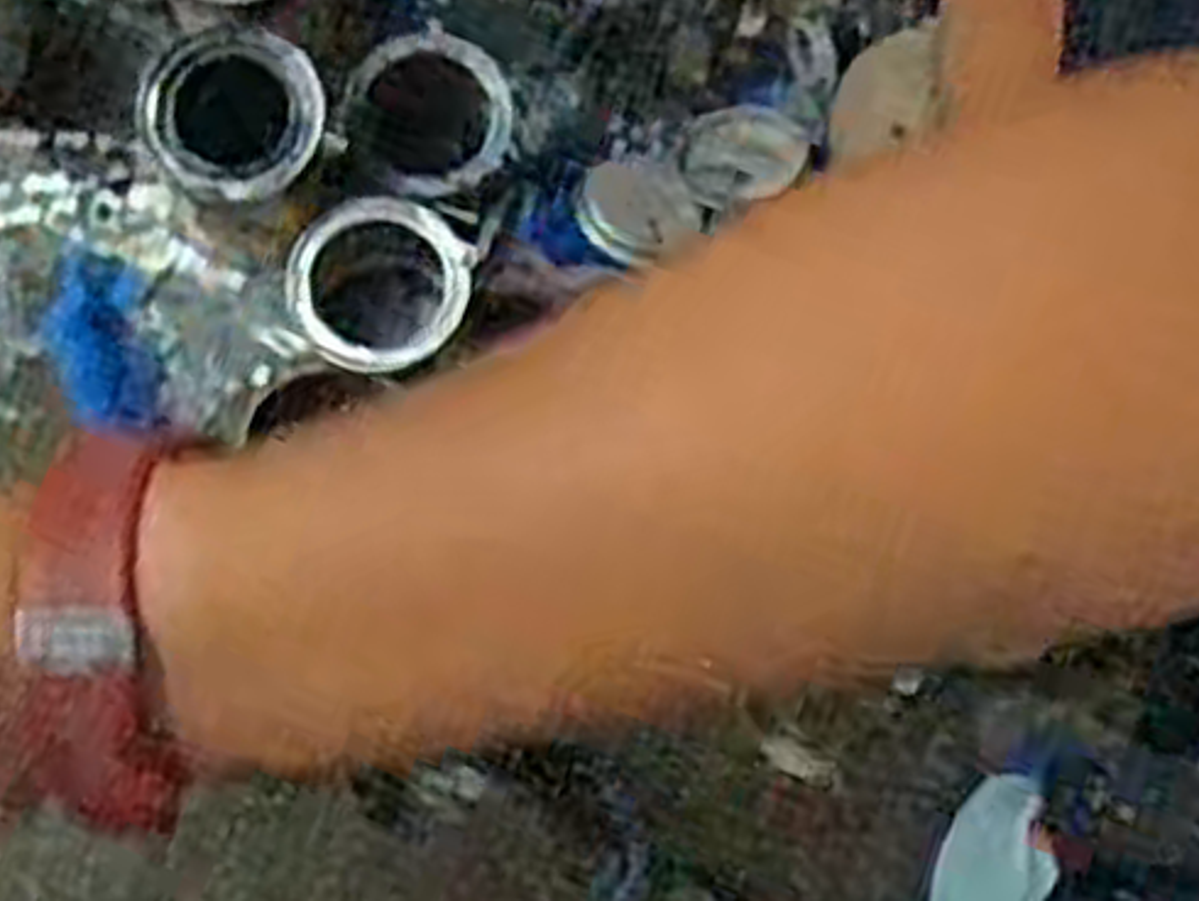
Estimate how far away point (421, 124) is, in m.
0.80
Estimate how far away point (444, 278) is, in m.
0.77
